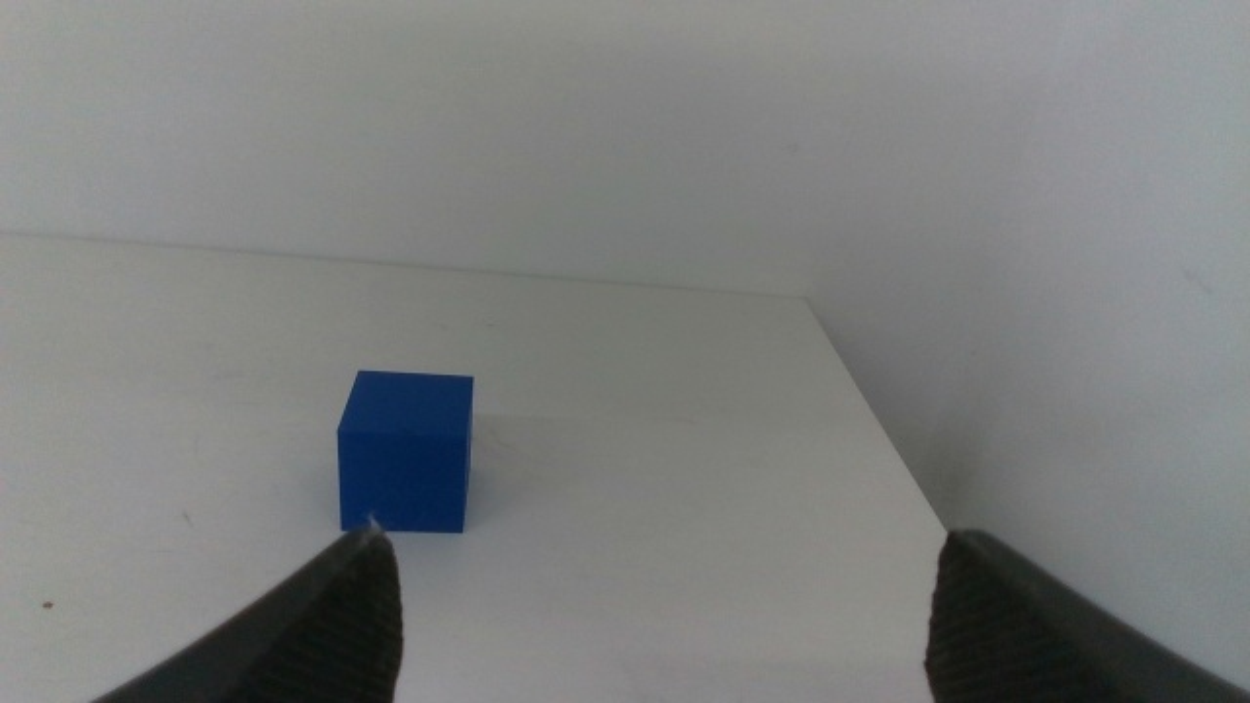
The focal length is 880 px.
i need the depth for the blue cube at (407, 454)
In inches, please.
Around 14.4 inches.
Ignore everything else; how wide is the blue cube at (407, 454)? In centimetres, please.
Close to 5.3 centimetres.
